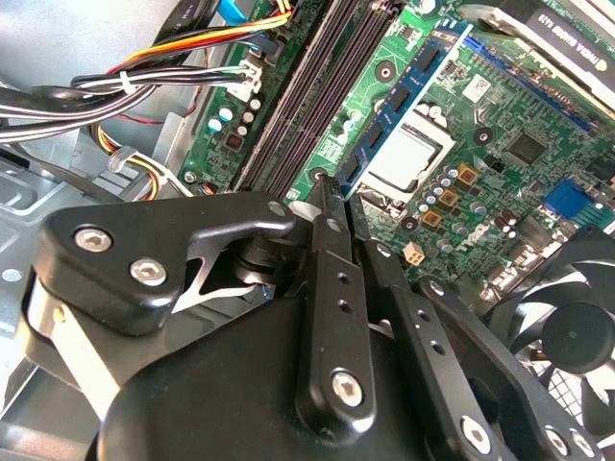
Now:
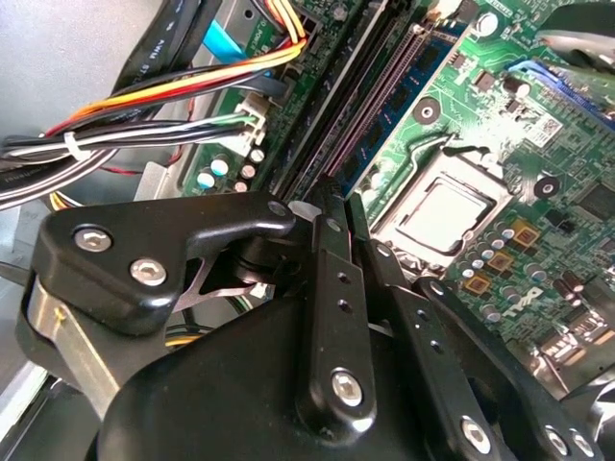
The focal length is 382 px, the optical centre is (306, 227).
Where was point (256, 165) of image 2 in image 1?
[254, 112]
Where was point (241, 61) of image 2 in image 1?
[245, 24]
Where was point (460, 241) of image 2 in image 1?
[416, 180]
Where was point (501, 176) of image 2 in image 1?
[445, 125]
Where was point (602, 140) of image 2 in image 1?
[522, 97]
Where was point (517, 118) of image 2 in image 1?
[455, 78]
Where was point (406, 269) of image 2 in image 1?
[374, 206]
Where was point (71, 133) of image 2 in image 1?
[125, 72]
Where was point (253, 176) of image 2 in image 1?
[252, 121]
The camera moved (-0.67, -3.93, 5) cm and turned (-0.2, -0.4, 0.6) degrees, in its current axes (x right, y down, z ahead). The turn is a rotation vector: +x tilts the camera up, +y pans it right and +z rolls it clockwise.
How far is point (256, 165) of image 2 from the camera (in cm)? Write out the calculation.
Match in image 1: (254, 112)
Lens distortion: small
With the camera's turn undone = (254, 112) rotated by (0.2, 0.4, -0.6) degrees = (255, 111)
Shift in y = 111 - 165 = -54 px
Pixels from centre = 111 - 227 = -116 px
Depth = (focal length * move down - pixels from centre * move ahead) / shift = (382 * (-3.93) - (-116) * 5) / (-54) = (-1501.26 - (-580)) / (-54) = -921.26 / (-54) = 17.1 cm
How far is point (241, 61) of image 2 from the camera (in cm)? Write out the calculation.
Match in image 1: (245, 24)
Lens distortion: small
With the camera's turn undone = (245, 24) rotated by (0.2, 0.4, -0.6) degrees = (245, 23)
Shift in y = 23 - 61 = -38 px
Pixels from centre = 23 - 227 = -204 px
Depth = (focal length * move down - pixels from centre * move ahead) / shift = (382 * (-3.93) - (-204) * 5) / (-38) = (-1501.26 - (-1020)) / (-38) = -481.26 / (-38) = 12.7 cm
